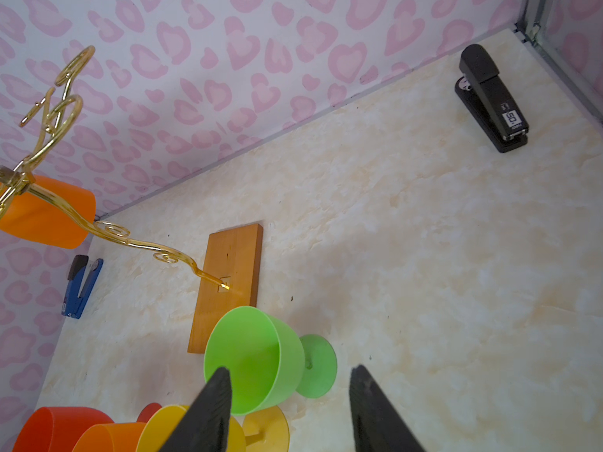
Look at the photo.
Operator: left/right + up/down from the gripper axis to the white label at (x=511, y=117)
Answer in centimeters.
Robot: Aligning the claw with the white label at (x=511, y=117) in the gripper's frame takes 29.3 cm to the right and 6.1 cm up.
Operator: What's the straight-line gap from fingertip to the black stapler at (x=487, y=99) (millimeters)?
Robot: Looks like 436 mm.
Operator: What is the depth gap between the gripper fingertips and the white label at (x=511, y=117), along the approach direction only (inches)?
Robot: 11.7 in from the fingertips.
